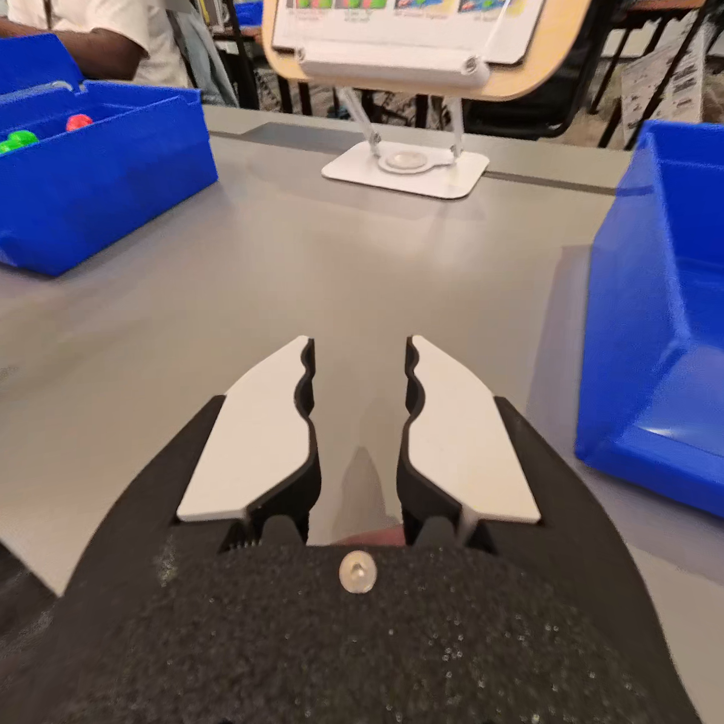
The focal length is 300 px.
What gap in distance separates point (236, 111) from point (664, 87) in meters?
1.467

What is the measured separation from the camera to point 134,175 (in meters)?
0.349

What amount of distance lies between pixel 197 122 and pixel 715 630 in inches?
24.64

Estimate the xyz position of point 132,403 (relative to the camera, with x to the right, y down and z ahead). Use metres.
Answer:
(-0.164, 0.030, 0.217)

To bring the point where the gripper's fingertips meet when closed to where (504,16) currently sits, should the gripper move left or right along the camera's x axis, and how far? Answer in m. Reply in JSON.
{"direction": "right", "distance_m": 0.129}

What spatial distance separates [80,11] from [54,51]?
40.7 centimetres

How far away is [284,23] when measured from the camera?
0.348m

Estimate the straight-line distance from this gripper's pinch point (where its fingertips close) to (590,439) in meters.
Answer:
0.133

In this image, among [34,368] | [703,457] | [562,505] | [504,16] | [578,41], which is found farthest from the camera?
[578,41]

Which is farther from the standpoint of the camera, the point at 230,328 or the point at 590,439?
the point at 230,328

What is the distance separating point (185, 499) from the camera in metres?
0.064

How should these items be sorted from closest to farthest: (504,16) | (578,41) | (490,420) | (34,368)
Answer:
(490,420)
(34,368)
(504,16)
(578,41)

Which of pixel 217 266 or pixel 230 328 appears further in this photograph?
pixel 217 266

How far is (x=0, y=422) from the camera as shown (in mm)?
211

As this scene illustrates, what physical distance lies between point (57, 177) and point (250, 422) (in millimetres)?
381

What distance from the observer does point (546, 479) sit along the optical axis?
6.8 centimetres

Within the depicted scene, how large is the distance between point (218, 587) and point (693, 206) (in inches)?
16.89

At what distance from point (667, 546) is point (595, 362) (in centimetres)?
10.2

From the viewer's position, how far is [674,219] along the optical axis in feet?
0.933

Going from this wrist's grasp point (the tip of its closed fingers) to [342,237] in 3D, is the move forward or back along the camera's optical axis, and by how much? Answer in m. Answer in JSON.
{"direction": "forward", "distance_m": 0.208}

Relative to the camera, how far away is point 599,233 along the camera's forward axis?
12.00 inches

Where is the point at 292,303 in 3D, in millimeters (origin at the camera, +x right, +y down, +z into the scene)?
(-64, -54, 281)

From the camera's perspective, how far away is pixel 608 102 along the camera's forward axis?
304.7 cm

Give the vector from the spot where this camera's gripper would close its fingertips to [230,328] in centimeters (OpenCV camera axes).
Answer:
(-11.3, -2.0, 12.0)

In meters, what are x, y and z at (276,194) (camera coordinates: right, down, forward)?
(-0.121, -0.236, 0.427)

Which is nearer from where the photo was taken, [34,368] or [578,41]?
[34,368]

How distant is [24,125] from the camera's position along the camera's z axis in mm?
392
